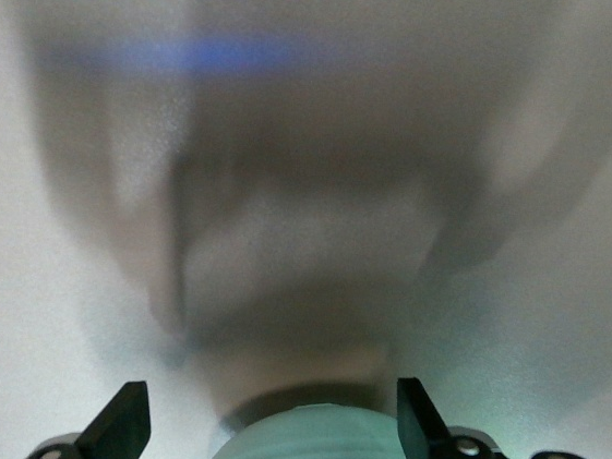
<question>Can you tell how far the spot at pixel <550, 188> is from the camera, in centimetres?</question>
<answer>approximately 13.2 cm</answer>
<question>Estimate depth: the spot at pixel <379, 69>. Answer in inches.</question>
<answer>approximately 4.2 in</answer>
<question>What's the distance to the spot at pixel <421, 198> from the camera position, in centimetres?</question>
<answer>approximately 13.1 cm</answer>
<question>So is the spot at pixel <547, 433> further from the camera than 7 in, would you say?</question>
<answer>yes</answer>
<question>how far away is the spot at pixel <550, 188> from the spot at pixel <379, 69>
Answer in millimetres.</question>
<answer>approximately 70 mm</answer>
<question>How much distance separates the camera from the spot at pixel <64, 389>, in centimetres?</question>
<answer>approximately 18.3 cm</answer>
